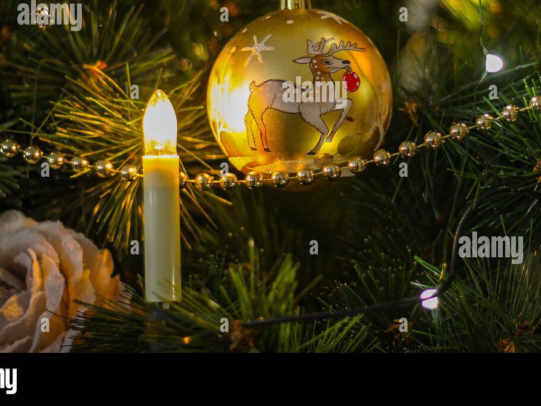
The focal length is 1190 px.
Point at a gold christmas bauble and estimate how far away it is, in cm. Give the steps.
Position in the image: (298, 91)
Endpoints: (210, 119), (384, 64)
Span in the image = √((384 − 210)² + (119 − 64)²) = 182 px
Actual span ≈ 8.7 cm
Distance = focal length × actual span ÷ span in the image = 1190 × 8.7 ÷ 182 = 56.9 cm
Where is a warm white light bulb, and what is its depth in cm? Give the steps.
Position in the image: (159, 126)
Endpoints: (159, 89), (161, 153)
Span in the image = √((161 − 159)² + (153 − 89)²) = 64 px
Actual span ≈ 2.8 cm
Distance = focal length × actual span ÷ span in the image = 1190 × 2.8 ÷ 64 = 52.1 cm
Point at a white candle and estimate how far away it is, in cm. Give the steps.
Position in the image: (161, 200)
Endpoints: (159, 90), (166, 305)
Span in the image = √((166 − 159)² + (305 − 90)²) = 215 px
Actual span ≈ 9.1 cm
Distance = focal length × actual span ÷ span in the image = 1190 × 9.1 ÷ 215 = 50.4 cm
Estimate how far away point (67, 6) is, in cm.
63.3
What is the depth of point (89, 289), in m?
0.603
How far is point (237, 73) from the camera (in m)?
0.568
